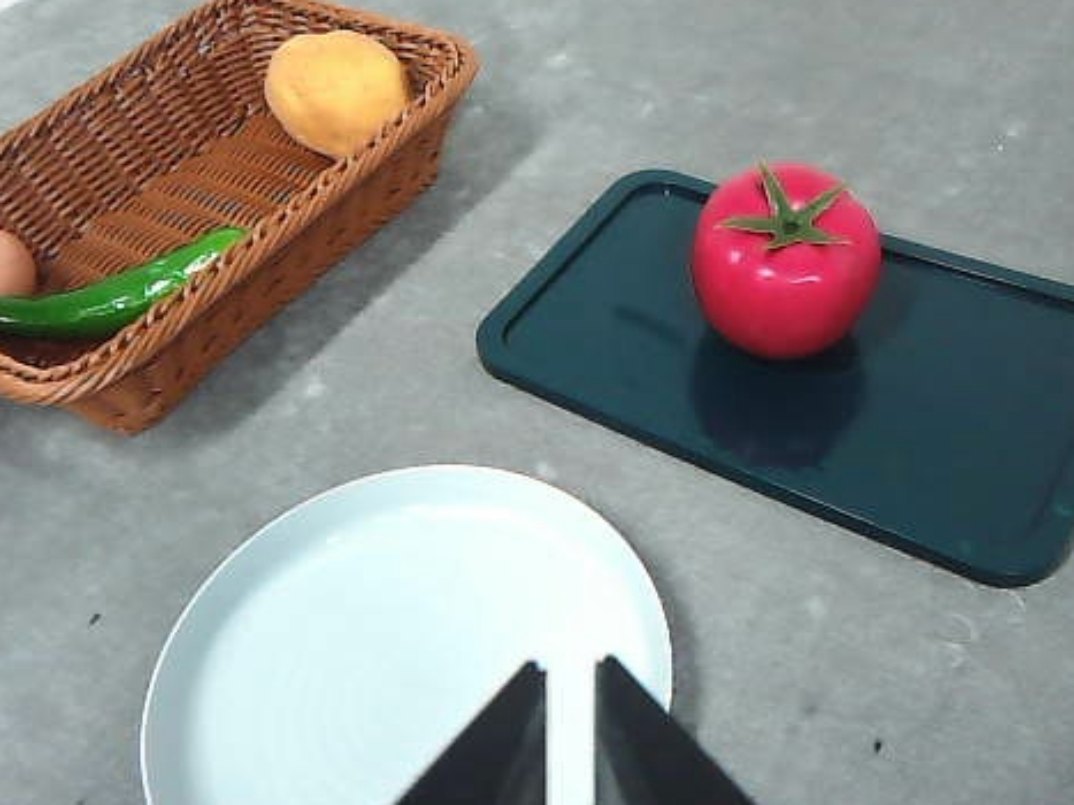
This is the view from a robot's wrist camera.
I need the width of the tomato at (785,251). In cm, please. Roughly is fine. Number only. 8
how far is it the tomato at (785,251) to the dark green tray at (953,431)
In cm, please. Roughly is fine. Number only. 10
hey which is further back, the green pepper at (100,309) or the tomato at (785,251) green pepper
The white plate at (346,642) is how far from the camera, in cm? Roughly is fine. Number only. 39
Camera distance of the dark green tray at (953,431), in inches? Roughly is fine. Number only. 17
